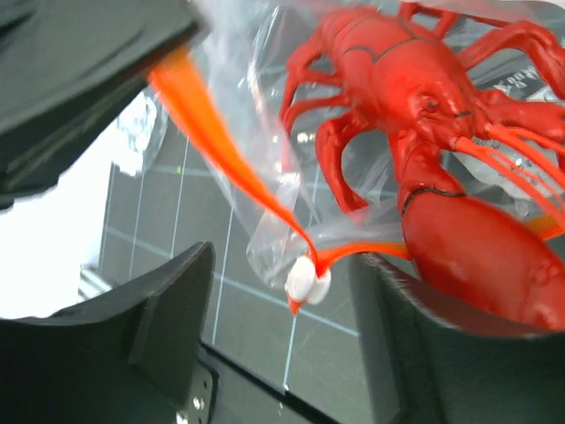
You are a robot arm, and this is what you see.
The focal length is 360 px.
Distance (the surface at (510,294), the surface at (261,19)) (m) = 0.35
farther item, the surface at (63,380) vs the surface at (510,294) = surface at (510,294)
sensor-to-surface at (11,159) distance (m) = 0.09
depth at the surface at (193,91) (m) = 0.09
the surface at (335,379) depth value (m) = 0.28
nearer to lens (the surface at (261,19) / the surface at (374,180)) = surface at (374,180)
